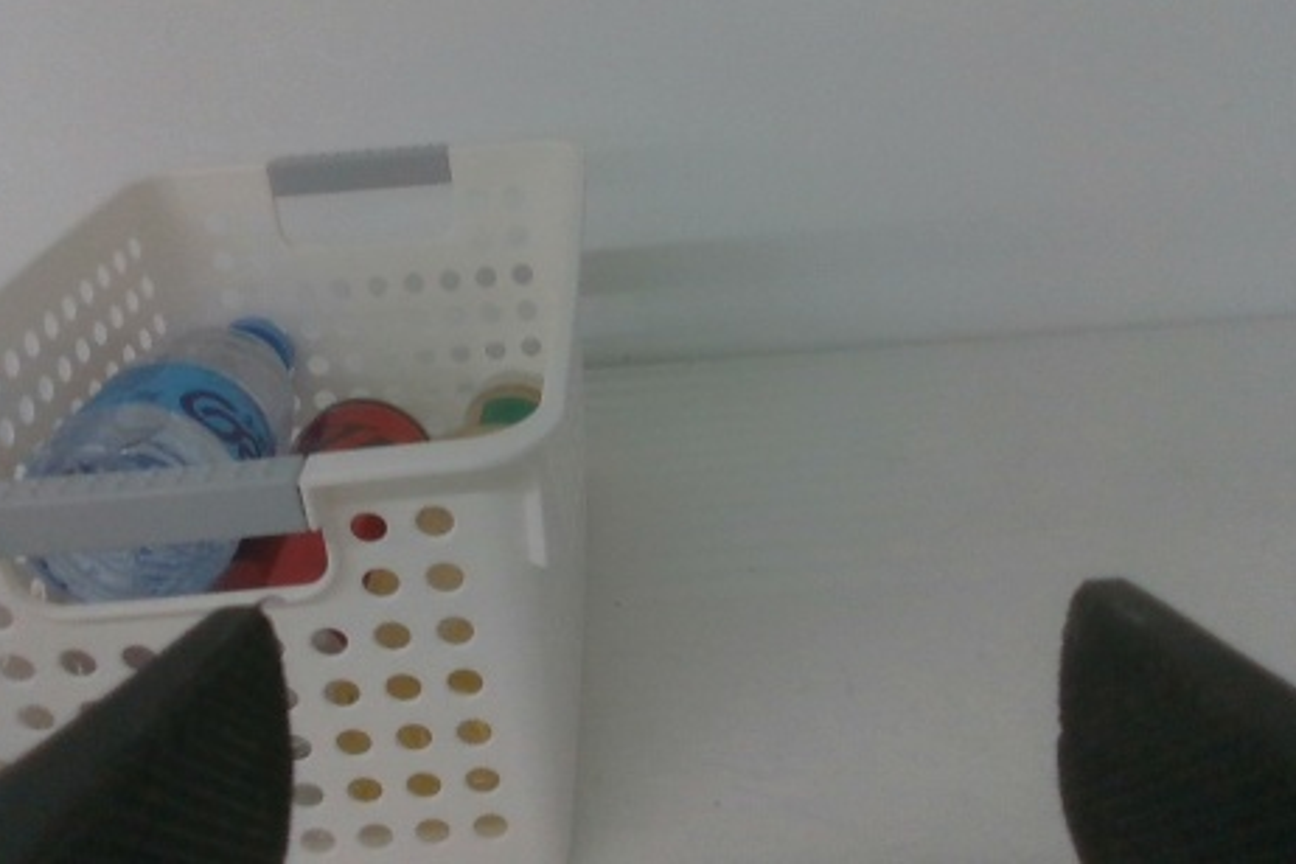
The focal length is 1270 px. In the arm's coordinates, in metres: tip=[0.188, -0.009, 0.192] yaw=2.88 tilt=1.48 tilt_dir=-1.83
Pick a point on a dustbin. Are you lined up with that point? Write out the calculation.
Dustbin: at (450, 554)
Going straight down, the gripper lands: below the image
Gap right in the image: about -0.047 m
Gap up in the image: about 0.132 m
Image right, in the arm's axes = (cos(yaw), sin(yaw)) = (cos(2.88), sin(2.88)) = (-0.966, 0.259)
Image up, in the arm's axes = (-sin(yaw), cos(yaw)) = (-0.259, -0.966)
Move = gap right * image right + gap up * image up = -0.047 * (-0.966, 0.259) + 0.132 * (-0.259, -0.966) = (0.011, -0.140) m
Goal = tip + move = (0.188, -0.009) + (0.011, -0.140) = (0.199, -0.149) m
Length of the move = sqrt(0.011^2 + (-0.140)^2) = 0.140 m
Lined up (within 0.02 m)? 0.140 >= 0.02, so no
